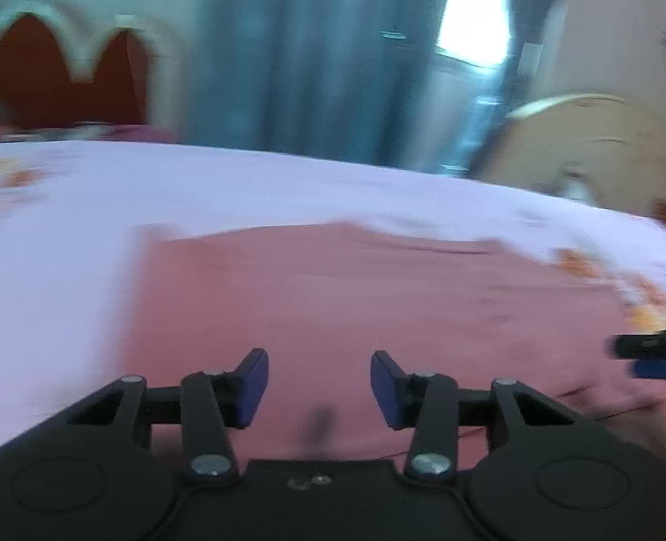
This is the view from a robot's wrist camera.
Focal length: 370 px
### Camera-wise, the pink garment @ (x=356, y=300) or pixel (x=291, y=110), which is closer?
The pink garment @ (x=356, y=300)

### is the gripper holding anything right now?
No, the jaws are open with nothing between them.

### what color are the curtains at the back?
blue-grey

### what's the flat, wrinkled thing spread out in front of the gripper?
a piece of cloth, maybe a garment

